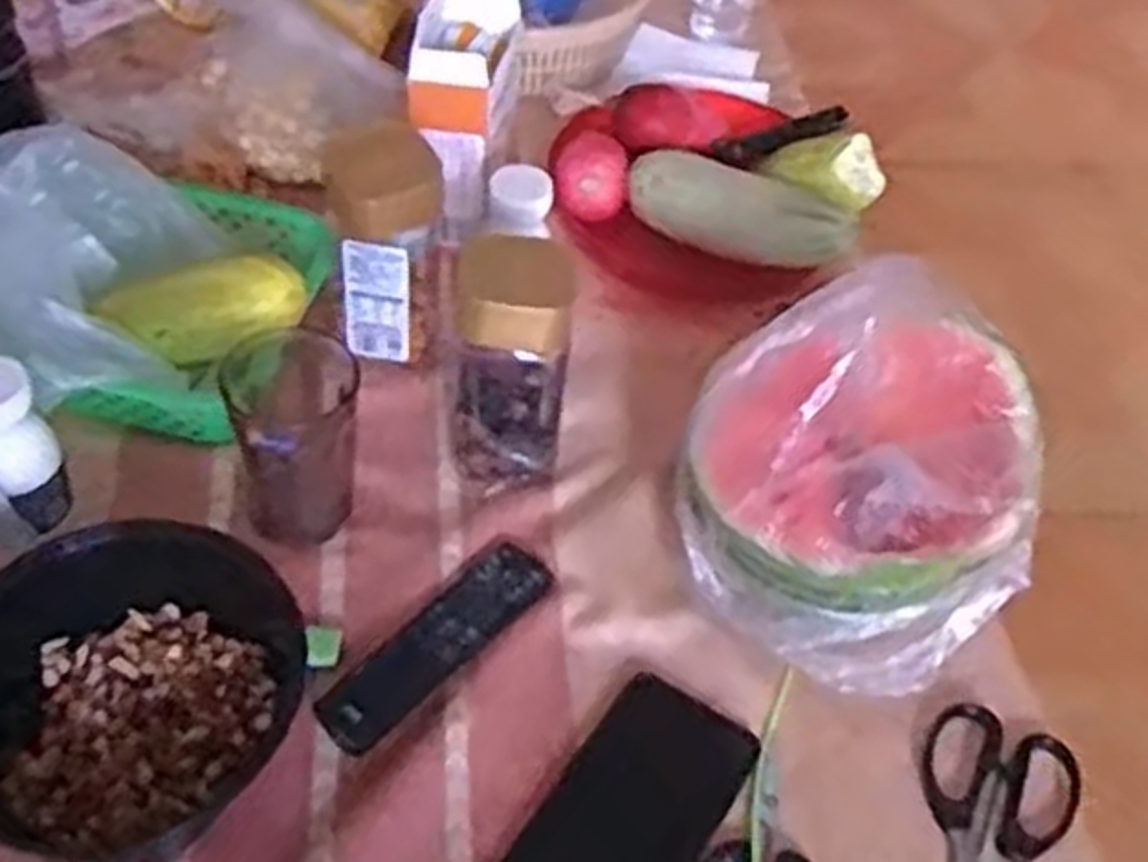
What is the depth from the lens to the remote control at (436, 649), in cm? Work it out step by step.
Edges: (330, 739), (536, 554)
True size across the line of sight ≈ 14.7 cm
Size in the image = √((536 - 330)² + (739 - 554)²) = 277 px
Focal length ≈ 1300 px
Distance = focal length × true size / size in the image = 1300 × 14.7 / 277 = 69.0 cm
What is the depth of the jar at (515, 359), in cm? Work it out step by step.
Edges: (521, 235), (493, 487)
True size across the line of sight ≈ 14.5 cm
Size in the image = √((521 - 493)² + (487 - 235)²) = 254 px
Distance = focal length × true size / size in the image = 1300 × 14.5 / 254 = 74.2 cm
